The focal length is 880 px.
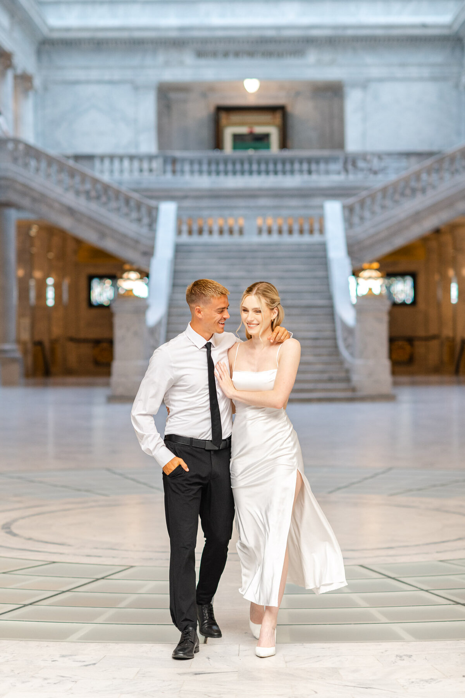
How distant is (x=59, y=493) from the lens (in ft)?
22.7

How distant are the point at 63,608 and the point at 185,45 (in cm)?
2600

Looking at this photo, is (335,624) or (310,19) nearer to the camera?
(335,624)

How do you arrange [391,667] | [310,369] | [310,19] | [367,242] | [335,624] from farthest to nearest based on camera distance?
1. [310,19]
2. [367,242]
3. [310,369]
4. [335,624]
5. [391,667]

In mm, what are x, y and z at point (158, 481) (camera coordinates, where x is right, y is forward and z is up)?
(-622, 7434, -1112)

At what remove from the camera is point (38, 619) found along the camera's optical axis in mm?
3834

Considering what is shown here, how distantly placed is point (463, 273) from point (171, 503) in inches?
967

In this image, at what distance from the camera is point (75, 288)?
29.7 meters

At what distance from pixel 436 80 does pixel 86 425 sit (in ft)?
67.8

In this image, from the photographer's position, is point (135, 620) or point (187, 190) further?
point (187, 190)

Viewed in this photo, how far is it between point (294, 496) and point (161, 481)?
3925mm

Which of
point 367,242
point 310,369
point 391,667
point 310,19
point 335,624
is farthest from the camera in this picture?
point 310,19

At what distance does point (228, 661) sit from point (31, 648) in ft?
2.57

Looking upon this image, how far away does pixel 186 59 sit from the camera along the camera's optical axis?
1094 inches

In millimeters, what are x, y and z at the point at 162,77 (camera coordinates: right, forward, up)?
(-2226, 27922, 8577)

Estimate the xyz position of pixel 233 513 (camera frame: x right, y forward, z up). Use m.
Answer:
(0.00, 3.66, -0.68)

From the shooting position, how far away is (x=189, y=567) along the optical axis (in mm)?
3455

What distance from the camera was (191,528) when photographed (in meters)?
3.49

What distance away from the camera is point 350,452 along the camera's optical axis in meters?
9.07

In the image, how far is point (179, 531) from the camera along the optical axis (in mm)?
3477

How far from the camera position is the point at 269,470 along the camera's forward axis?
353 centimetres

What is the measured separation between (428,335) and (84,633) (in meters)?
26.6

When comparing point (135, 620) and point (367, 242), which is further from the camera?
point (367, 242)
